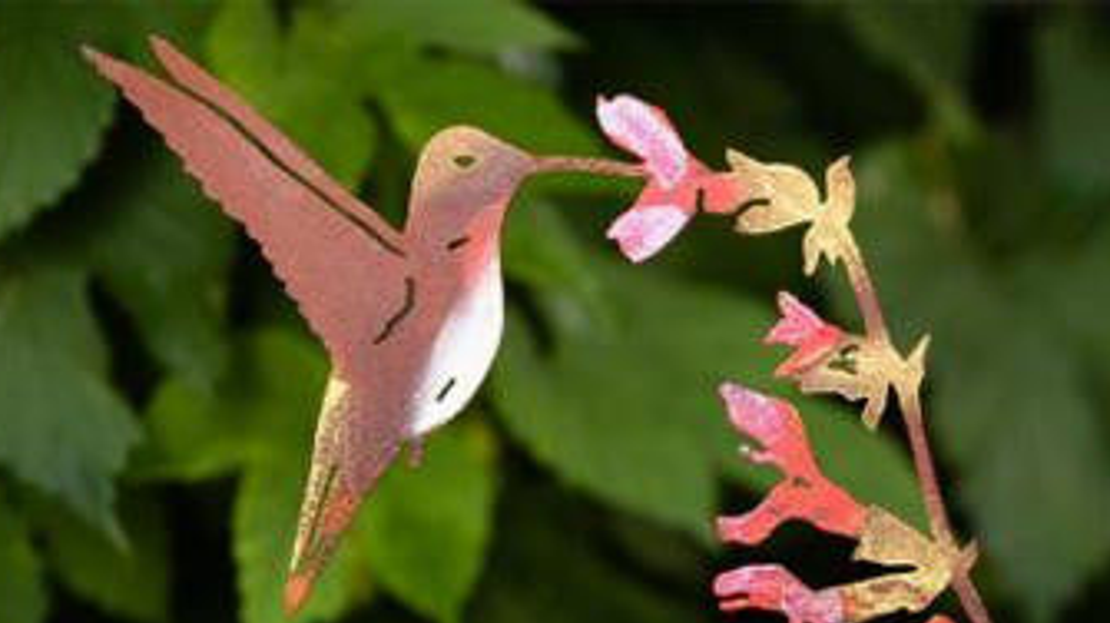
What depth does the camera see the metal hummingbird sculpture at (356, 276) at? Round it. 91 cm.
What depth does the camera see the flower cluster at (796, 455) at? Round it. 92 cm.
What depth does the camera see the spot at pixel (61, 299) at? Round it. 137 cm.
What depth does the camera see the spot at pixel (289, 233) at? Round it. 91 cm.
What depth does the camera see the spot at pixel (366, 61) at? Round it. 138 cm.
